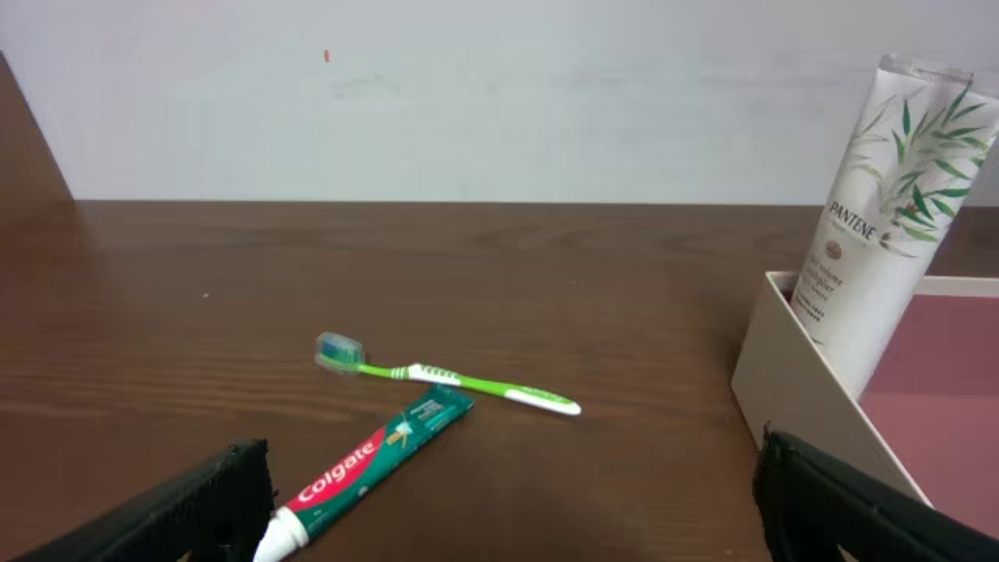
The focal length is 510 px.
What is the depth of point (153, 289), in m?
0.460
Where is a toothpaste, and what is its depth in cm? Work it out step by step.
Location: (323, 500)
Endpoints: (344, 458), (369, 488)
Apparent size = √((369 − 344)² + (488 − 458)²) = 39 px
Actual size ≈ 2.1 cm
Depth = focal length × actual size / apparent size = 510 × 2.1 / 39 = 27.5 cm
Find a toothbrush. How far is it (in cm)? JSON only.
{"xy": [337, 350], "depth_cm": 35.7}
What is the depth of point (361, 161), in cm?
60.2
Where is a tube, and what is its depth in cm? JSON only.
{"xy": [924, 131], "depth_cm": 20.8}
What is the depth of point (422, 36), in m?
0.525
